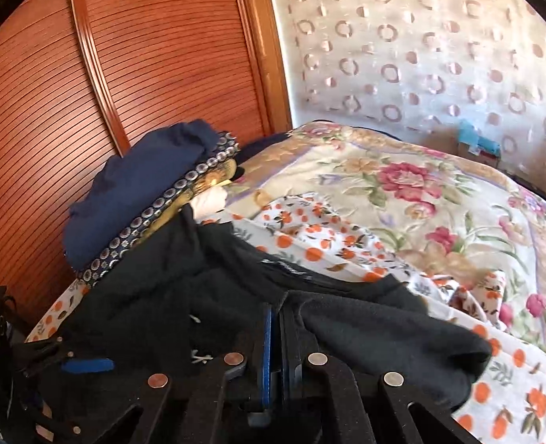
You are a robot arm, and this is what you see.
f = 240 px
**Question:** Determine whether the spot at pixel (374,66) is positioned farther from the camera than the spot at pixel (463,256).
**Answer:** yes

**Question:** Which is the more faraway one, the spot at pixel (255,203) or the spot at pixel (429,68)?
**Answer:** the spot at pixel (429,68)

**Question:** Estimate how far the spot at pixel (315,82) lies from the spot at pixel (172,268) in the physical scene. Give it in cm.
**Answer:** 188.7 centimeters

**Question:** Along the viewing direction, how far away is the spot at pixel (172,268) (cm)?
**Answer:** 24.9 centimeters

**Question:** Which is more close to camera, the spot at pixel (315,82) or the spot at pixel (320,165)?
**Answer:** the spot at pixel (320,165)

